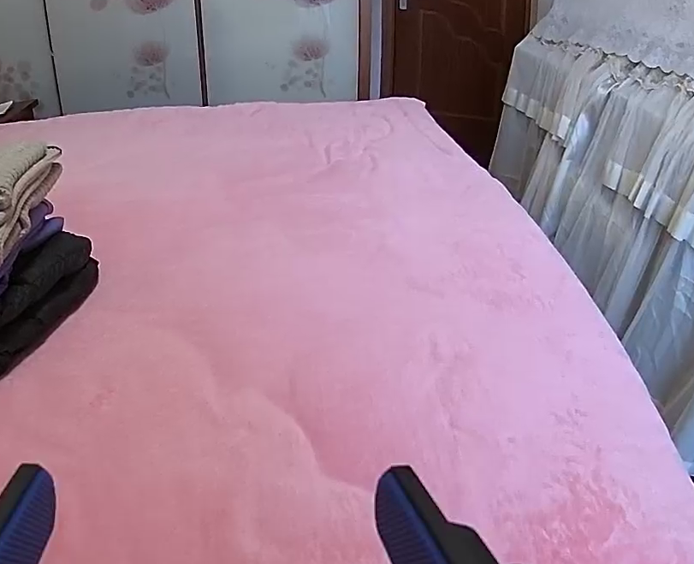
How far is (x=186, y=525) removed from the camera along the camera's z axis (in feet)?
1.339

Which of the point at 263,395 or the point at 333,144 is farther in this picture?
the point at 333,144

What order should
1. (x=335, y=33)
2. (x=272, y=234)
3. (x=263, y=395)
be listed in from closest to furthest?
(x=263, y=395)
(x=272, y=234)
(x=335, y=33)

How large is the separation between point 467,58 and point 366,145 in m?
1.979

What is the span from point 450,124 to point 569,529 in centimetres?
291.6

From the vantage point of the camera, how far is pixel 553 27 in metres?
1.755

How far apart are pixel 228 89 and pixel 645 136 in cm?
173.6

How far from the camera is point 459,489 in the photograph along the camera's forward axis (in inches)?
18.47

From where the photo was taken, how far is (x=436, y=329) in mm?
673

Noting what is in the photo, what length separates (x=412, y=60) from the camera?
2.826 meters

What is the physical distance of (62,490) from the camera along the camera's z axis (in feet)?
1.354

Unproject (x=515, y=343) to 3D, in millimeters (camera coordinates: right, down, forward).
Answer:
(223, 74, 657)

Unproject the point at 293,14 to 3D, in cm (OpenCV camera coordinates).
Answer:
(-17.3, -117.1, 207.9)

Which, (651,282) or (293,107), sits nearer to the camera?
(651,282)

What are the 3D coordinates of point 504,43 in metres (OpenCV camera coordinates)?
(1.008, -1.410, 2.812)

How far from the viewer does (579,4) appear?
5.375ft

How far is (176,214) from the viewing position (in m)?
0.912

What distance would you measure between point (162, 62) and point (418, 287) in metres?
1.899

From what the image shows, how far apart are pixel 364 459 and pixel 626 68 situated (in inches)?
56.81

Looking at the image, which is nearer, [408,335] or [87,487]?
[87,487]

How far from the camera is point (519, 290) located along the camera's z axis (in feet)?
2.490

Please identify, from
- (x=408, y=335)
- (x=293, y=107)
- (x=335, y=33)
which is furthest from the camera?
(x=335, y=33)

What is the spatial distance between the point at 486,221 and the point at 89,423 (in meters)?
0.745
